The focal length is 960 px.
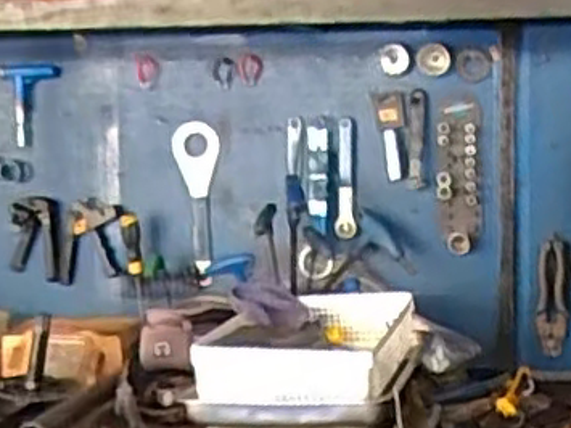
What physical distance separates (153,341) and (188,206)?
0.895 feet

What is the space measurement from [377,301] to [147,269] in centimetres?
41.0

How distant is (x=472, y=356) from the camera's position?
1506 millimetres

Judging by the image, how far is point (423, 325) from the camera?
151.2 centimetres

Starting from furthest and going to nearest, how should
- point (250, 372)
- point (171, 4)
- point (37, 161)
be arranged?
point (37, 161)
point (171, 4)
point (250, 372)

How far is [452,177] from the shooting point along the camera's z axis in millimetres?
1514

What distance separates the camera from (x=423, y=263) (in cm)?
153.1

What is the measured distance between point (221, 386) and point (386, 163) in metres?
0.500

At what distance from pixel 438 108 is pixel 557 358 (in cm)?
43.4

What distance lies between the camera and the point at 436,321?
1.514m

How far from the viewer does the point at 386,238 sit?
5.080 ft

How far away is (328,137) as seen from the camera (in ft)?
5.208

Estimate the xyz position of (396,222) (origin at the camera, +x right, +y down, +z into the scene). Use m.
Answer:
(0.178, 0.015, 1.548)

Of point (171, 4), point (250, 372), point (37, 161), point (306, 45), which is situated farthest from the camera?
point (37, 161)

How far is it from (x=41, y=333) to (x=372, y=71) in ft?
2.089

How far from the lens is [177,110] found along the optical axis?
1.695m

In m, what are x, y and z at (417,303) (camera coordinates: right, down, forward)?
(0.208, 0.141, 1.522)

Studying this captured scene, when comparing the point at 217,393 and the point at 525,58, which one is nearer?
the point at 217,393

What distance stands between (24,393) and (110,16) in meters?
0.557

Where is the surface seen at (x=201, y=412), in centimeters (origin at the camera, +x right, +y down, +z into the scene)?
(-10.2, 24.6, 123.9)

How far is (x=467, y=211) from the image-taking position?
1511 mm

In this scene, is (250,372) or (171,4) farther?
(171,4)

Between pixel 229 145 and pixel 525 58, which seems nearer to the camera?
pixel 525 58
